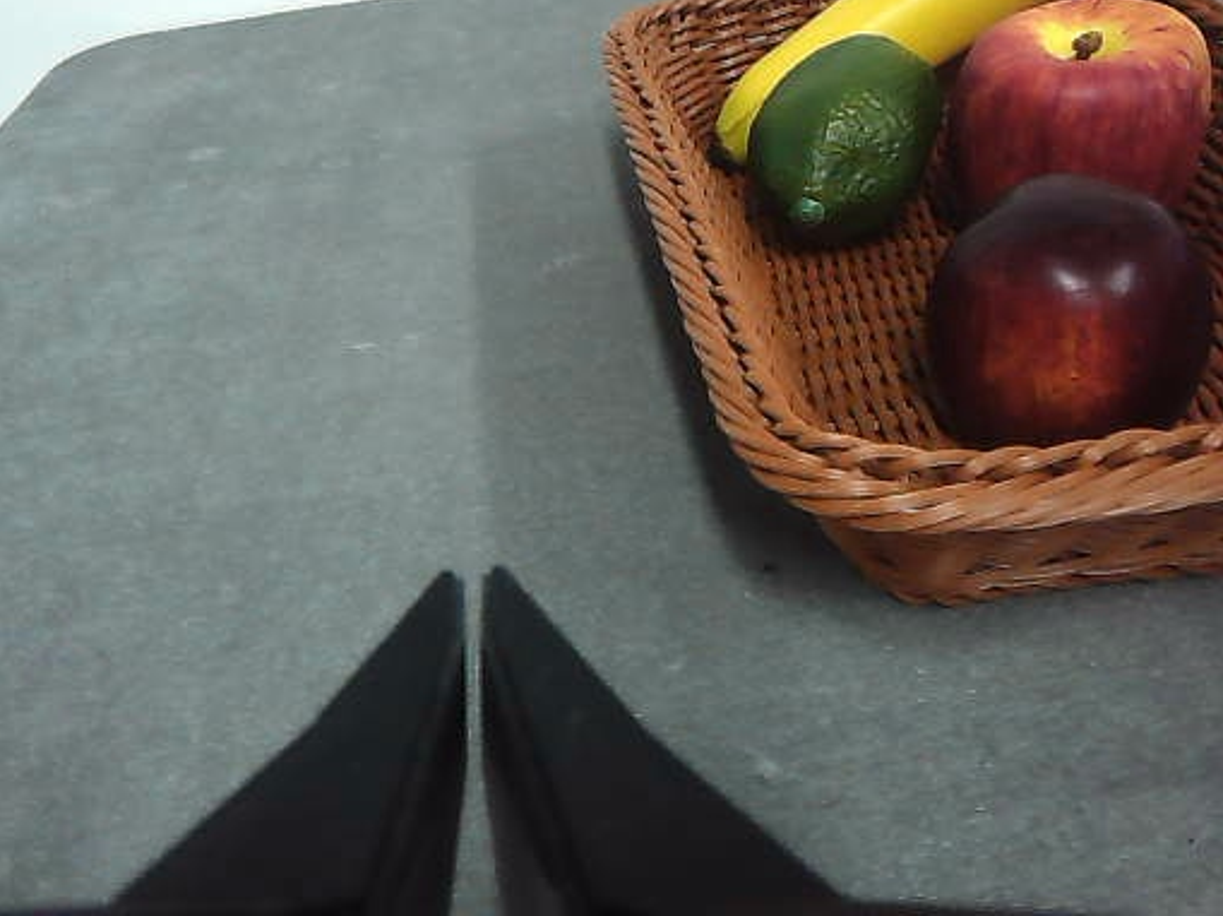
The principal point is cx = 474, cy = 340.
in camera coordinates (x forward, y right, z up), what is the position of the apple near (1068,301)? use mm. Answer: (245, 132, 9)
